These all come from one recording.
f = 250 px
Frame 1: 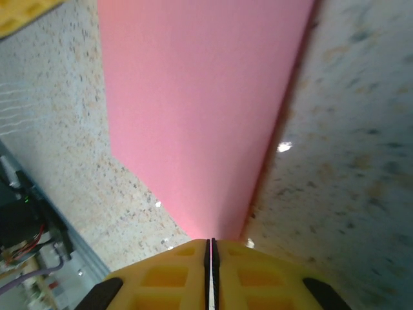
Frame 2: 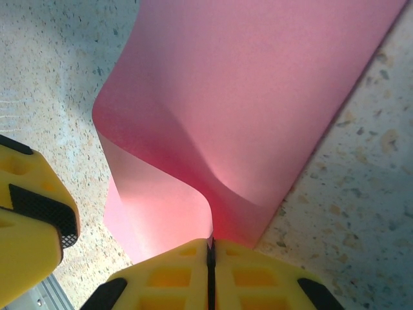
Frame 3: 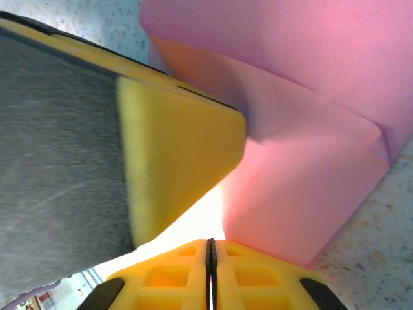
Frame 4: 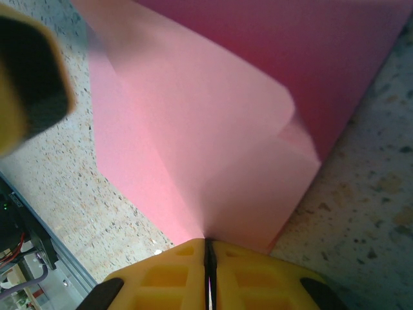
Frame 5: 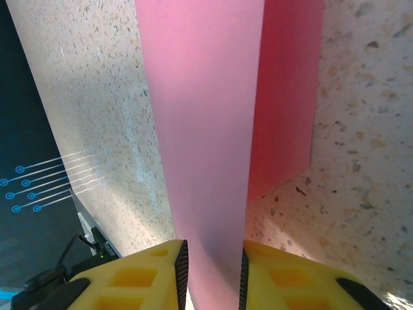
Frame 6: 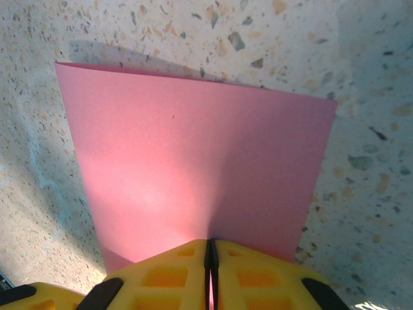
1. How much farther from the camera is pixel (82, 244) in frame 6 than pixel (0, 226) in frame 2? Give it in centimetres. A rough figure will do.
10 centimeters
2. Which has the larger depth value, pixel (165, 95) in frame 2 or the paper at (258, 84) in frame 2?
Pixel (165, 95) in frame 2
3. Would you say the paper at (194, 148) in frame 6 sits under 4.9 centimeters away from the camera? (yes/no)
No
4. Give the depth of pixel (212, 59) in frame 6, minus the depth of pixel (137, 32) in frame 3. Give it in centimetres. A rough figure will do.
-4 centimeters
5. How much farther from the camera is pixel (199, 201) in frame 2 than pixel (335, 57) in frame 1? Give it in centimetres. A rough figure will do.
5 centimeters
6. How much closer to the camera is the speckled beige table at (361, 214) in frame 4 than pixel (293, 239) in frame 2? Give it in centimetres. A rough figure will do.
3 centimeters
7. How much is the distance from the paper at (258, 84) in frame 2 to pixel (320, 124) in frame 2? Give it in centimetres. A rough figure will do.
Roughly 2 centimeters
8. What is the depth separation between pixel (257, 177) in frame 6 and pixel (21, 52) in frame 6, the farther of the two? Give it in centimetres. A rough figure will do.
Roughly 5 centimeters
